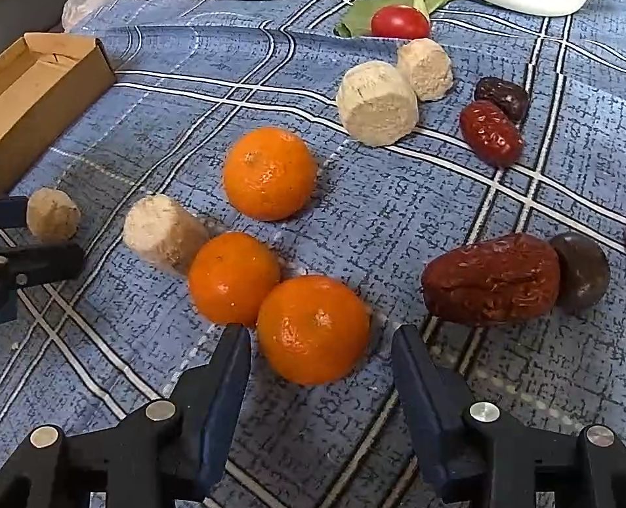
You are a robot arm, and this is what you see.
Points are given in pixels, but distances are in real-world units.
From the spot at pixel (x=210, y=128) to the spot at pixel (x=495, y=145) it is 0.14 m.
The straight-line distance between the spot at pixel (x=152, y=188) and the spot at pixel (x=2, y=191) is 0.14 m.
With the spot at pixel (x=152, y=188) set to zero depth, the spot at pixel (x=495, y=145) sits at -0.04 m.
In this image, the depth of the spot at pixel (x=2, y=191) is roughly 0.22 m.
